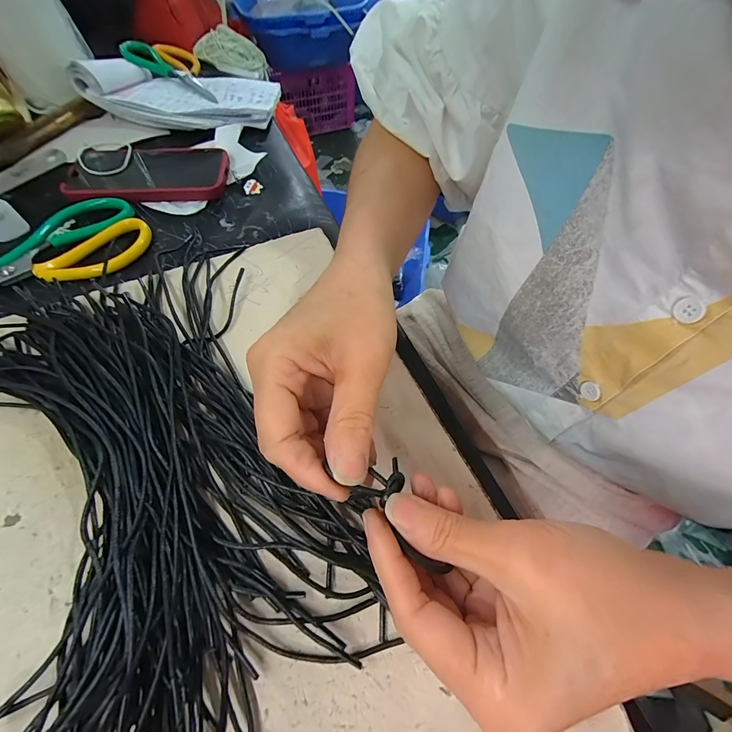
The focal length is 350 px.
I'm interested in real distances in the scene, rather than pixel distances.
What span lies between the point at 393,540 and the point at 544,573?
0.180 feet

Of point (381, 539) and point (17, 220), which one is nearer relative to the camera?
point (381, 539)

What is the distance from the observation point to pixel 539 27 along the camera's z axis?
193mm

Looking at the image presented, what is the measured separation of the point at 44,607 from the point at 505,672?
0.23 m

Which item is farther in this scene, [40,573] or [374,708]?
[40,573]

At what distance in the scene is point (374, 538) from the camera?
0.474 feet

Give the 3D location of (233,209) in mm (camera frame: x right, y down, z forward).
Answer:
(-146, -172, 388)

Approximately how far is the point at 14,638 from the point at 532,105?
1.262 ft

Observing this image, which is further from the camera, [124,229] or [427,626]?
[124,229]

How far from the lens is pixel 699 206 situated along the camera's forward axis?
0.15 metres

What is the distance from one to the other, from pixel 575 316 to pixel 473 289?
8.1 cm

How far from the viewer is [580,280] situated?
8.38 inches

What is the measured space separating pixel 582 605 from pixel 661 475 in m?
0.15

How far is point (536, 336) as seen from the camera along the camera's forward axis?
0.24m

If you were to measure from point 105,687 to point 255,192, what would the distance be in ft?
1.38

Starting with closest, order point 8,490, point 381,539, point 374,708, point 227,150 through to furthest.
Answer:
1. point 381,539
2. point 374,708
3. point 8,490
4. point 227,150

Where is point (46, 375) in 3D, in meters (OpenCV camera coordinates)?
(-0.204, 0.006, 0.225)

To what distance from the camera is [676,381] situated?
0.19 meters

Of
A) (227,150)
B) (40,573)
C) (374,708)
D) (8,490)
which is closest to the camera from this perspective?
(374,708)

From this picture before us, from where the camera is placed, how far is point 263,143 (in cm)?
45.3

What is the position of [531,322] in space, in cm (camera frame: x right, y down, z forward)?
(11.2, -2.9, 24.1)

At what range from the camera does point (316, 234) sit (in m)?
0.33

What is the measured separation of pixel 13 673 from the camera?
171 millimetres
